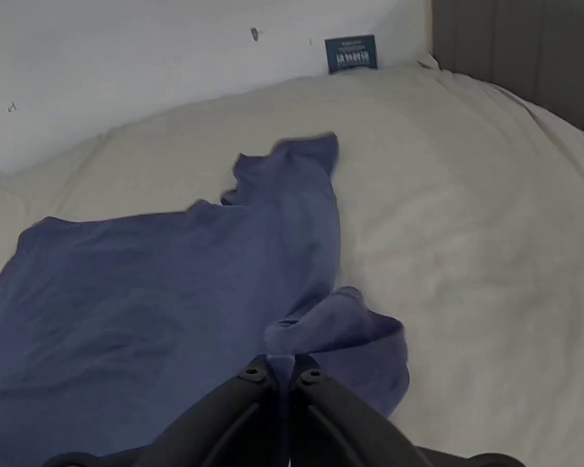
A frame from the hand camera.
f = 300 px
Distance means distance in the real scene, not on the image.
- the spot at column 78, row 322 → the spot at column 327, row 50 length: 39.4 inches
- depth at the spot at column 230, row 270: 11.5 inches
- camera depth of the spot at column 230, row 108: 29.0 inches
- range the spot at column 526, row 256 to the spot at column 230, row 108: 28.8 inches
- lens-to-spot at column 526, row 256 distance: 9.9 inches
